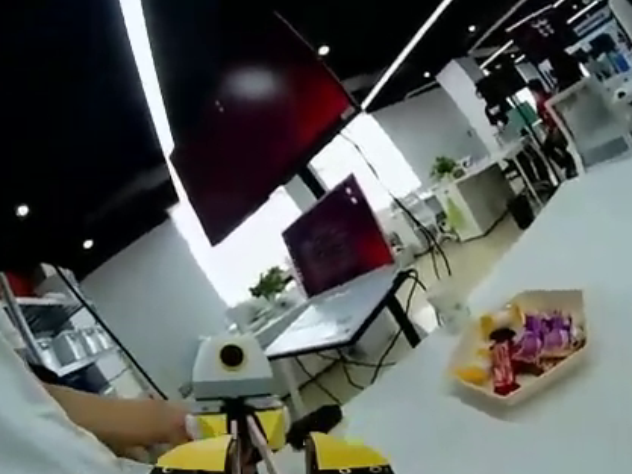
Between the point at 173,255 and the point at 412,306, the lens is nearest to the point at 412,306.
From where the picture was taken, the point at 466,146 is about 5.64 m away.
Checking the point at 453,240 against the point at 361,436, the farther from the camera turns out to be the point at 453,240.
